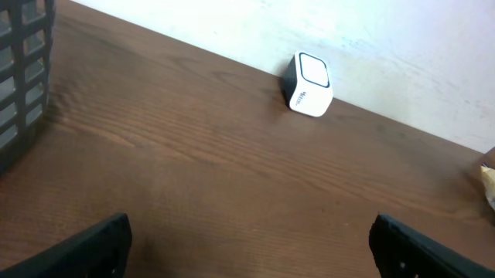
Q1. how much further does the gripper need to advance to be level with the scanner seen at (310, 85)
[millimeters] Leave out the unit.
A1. 425

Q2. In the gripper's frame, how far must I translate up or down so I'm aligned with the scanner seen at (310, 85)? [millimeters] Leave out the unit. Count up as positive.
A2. -50

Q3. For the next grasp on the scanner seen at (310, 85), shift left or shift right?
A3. right

